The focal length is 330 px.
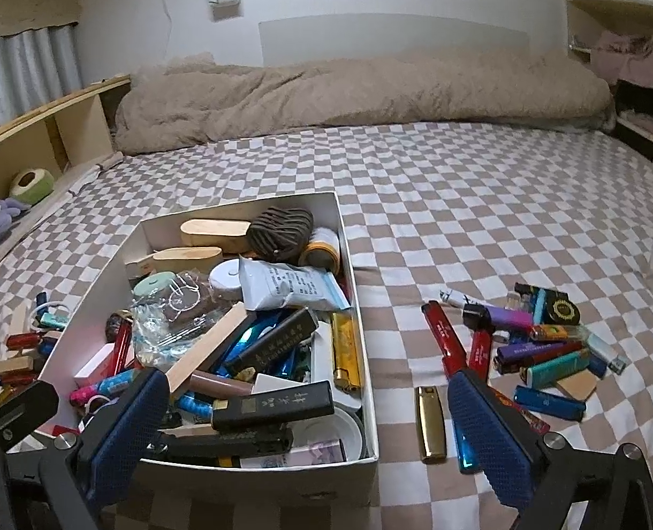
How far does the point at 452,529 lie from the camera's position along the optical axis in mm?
178

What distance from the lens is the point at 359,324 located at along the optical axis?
8.52 inches

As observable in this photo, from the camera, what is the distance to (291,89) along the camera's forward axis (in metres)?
1.000

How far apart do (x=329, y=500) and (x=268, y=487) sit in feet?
0.195

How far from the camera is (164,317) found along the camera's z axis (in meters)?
0.269

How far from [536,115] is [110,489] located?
125.9 centimetres

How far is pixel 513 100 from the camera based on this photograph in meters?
0.867

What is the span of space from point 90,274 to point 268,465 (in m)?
0.514

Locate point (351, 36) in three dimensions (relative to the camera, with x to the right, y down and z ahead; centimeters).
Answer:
(11.1, -90.3, 107.6)

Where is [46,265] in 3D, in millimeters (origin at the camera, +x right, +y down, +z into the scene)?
(-578, -6, 503)

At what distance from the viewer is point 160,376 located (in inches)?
3.87

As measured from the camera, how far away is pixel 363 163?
73.6 cm

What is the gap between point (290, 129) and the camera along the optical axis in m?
0.999

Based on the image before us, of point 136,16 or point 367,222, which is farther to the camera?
point 136,16

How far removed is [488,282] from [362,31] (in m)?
1.158

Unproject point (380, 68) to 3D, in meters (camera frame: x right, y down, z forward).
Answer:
(0.190, -0.671, 0.975)

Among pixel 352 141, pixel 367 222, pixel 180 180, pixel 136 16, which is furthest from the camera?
pixel 136 16

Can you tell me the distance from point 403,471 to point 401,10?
142.8cm

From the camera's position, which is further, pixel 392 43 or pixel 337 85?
pixel 392 43

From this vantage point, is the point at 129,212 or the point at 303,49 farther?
the point at 303,49

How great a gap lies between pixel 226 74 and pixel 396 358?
44.55 inches

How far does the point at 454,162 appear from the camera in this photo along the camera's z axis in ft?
2.335

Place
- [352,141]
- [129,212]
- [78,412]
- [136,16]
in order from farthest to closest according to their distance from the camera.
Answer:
[136,16] → [352,141] → [129,212] → [78,412]
